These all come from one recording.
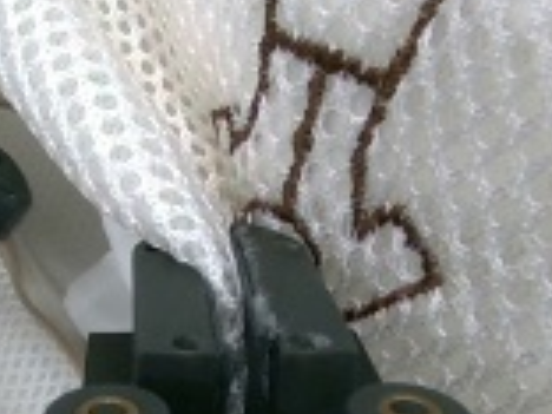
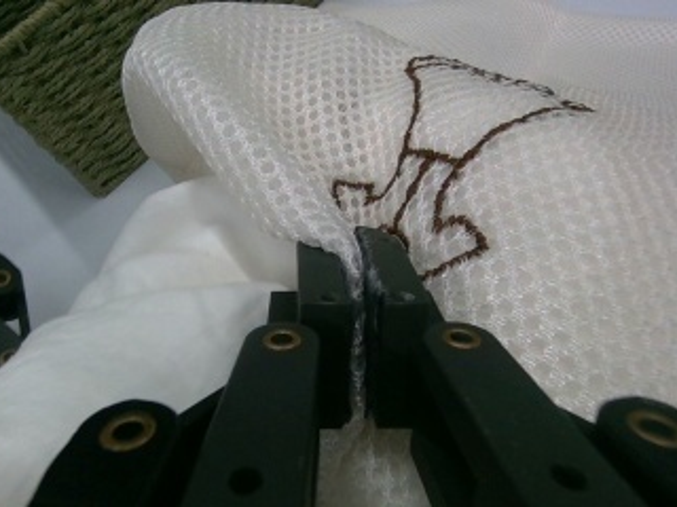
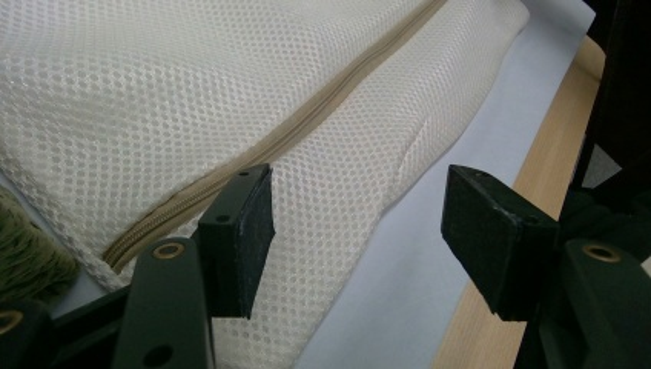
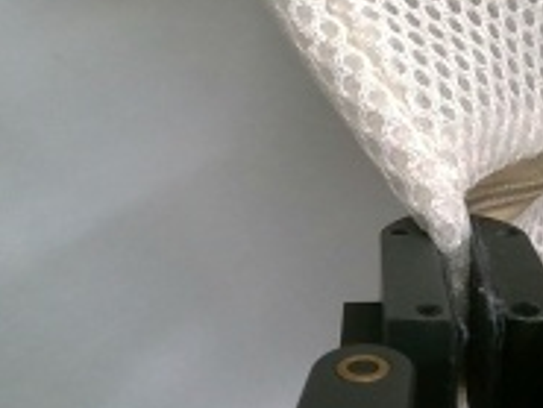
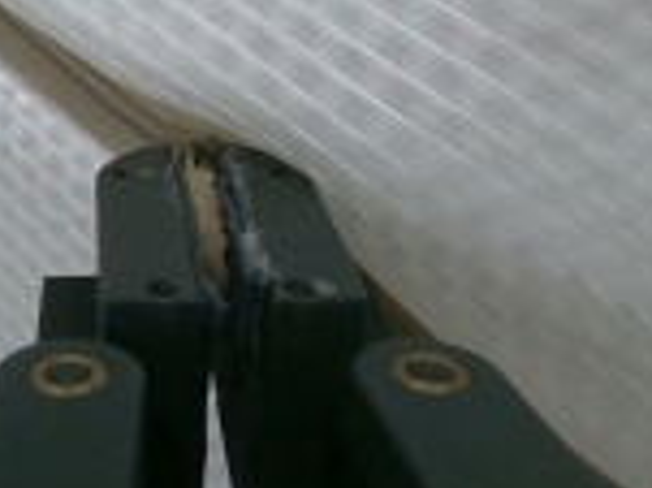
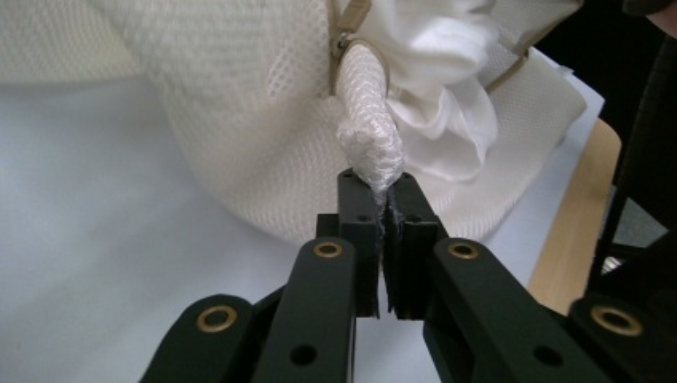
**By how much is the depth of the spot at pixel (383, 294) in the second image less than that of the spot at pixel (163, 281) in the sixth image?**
3.4in

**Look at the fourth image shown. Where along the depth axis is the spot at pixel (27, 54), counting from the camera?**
7.8in

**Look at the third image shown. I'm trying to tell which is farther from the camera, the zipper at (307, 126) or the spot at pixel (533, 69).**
The spot at pixel (533, 69)

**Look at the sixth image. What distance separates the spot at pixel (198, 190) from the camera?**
7.6in

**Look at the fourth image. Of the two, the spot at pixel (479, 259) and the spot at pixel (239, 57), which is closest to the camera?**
The spot at pixel (479, 259)

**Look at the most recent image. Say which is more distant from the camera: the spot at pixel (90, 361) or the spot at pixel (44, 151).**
The spot at pixel (44, 151)

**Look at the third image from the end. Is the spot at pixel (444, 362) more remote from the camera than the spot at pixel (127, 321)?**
No

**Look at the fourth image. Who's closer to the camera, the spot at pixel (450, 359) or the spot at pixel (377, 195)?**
The spot at pixel (450, 359)

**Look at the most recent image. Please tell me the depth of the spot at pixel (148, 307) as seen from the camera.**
6.3in

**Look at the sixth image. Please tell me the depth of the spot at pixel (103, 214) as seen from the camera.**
6.8in

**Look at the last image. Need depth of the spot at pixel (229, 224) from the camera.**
7.5in

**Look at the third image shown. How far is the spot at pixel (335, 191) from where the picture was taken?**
6.5in

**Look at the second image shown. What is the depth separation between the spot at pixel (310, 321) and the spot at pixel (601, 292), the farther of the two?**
1.5in

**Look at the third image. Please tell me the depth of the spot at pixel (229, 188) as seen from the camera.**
3.6in

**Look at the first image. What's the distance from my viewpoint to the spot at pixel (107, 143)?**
3.9in

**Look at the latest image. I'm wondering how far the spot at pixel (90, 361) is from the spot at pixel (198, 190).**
3.6in

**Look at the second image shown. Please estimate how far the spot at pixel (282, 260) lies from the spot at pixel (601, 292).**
3.2in

